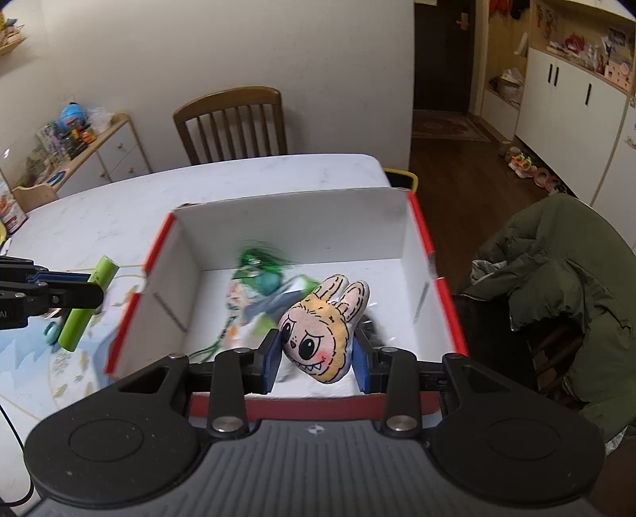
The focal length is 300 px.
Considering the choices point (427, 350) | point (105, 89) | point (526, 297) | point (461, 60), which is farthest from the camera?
point (461, 60)

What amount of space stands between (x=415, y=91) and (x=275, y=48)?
1.973 metres

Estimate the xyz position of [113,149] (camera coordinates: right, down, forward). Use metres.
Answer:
(-0.867, -0.496, 0.991)

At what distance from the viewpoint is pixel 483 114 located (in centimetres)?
229.2

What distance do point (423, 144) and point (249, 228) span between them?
219.0 centimetres

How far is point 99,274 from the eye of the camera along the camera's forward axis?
175mm

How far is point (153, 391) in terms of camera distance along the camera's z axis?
0.071 m

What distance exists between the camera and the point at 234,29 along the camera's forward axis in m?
0.856

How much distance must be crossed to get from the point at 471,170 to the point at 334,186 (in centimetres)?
181.1

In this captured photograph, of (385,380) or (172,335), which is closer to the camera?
(385,380)

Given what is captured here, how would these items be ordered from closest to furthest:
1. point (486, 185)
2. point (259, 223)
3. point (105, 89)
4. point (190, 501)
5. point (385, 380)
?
1. point (190, 501)
2. point (385, 380)
3. point (259, 223)
4. point (105, 89)
5. point (486, 185)

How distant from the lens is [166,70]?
0.948 metres

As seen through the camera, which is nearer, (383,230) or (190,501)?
(190,501)

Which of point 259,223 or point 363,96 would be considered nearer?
point 259,223

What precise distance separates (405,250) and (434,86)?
2797 mm

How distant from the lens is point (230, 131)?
1.119 m

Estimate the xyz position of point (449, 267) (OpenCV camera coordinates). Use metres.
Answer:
(0.636, 0.010, 1.310)

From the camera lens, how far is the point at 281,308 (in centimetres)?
29.1

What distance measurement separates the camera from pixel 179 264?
33.5 cm

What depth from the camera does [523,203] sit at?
5.177 ft

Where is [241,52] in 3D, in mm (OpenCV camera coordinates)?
(-293, -845, 934)

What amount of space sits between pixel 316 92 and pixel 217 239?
1.006m

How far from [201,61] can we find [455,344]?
1294mm
